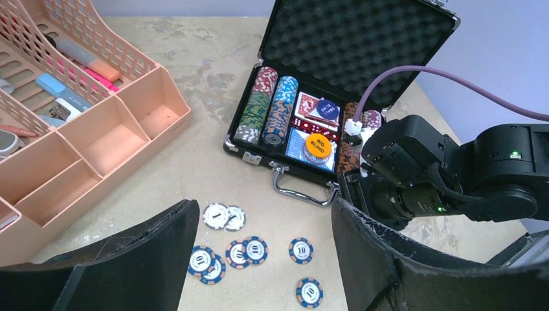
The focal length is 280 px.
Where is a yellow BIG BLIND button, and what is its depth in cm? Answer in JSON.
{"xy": [317, 142], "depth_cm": 49.3}
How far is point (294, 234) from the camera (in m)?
0.438
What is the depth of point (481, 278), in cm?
4.3
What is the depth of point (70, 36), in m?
0.476
